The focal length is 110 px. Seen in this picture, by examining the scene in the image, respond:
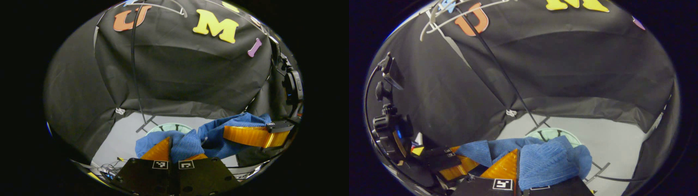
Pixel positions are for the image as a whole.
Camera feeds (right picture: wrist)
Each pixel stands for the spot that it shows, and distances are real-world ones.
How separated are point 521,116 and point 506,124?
10.40 inches

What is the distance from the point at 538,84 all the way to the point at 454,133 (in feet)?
3.273

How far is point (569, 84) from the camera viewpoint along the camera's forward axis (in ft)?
2.283

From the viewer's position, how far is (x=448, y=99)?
861mm

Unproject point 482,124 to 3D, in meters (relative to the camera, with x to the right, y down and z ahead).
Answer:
(-0.498, 0.354, 1.185)

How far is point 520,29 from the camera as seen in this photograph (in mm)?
478

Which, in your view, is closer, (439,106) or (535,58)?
(535,58)

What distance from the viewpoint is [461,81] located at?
0.808 meters

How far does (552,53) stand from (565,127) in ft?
2.482

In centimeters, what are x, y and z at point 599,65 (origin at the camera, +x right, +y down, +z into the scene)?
(44.6, -22.9, 49.3)

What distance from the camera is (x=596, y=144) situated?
670 mm

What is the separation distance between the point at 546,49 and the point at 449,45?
670 mm

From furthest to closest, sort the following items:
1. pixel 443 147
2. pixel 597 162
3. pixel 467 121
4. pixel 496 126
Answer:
1. pixel 496 126
2. pixel 467 121
3. pixel 597 162
4. pixel 443 147

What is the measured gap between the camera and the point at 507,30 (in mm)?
492

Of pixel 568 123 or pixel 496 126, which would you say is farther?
pixel 496 126

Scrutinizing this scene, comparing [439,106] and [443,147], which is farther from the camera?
[439,106]

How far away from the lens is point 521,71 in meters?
0.691

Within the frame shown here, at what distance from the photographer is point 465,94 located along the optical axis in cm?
91.4

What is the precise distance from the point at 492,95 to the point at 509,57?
0.434 metres

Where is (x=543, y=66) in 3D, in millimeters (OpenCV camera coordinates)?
(120, -218, 626)

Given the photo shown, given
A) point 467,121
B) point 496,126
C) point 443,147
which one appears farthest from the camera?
point 496,126

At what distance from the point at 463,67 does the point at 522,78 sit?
18.33 inches

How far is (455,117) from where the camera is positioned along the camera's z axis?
923mm
